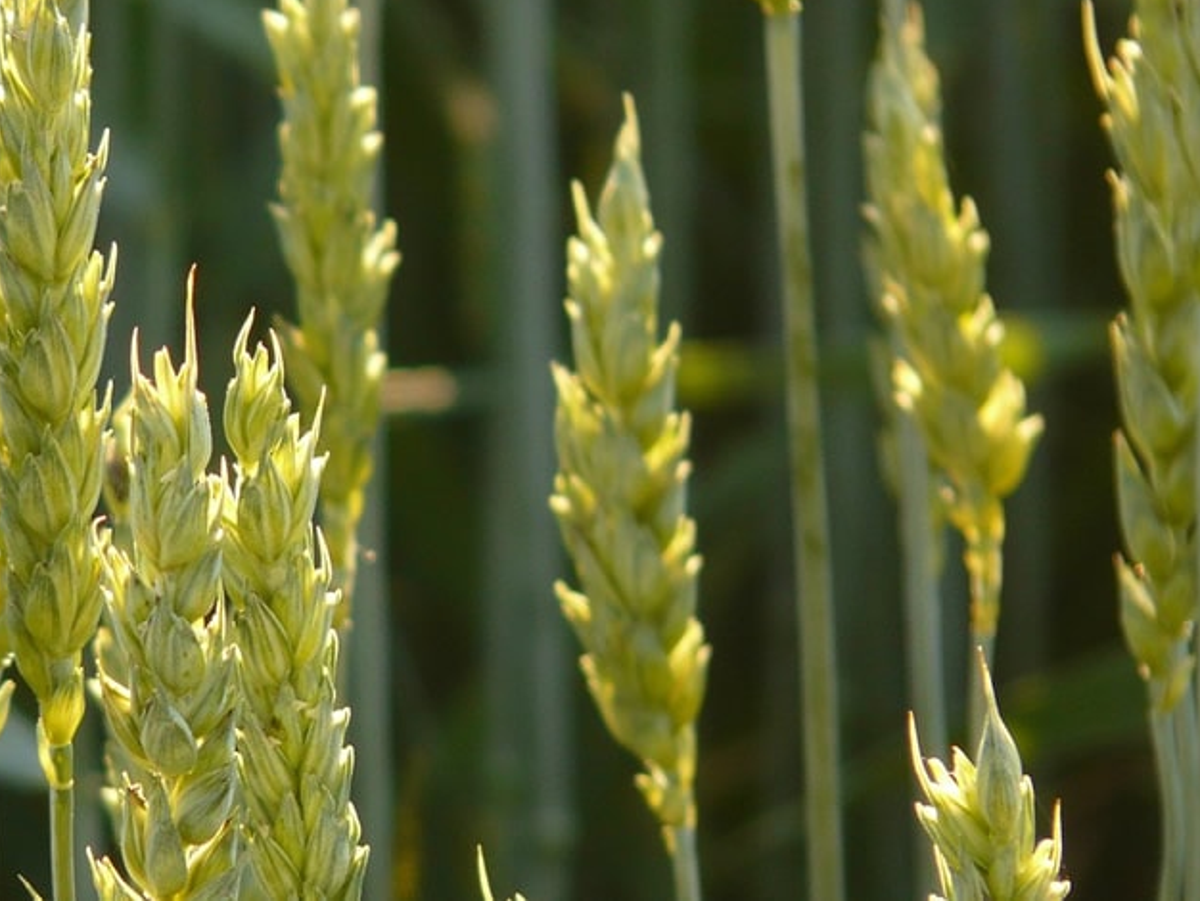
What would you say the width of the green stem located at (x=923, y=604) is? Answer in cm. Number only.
0.4
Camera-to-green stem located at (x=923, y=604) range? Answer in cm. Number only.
42.3
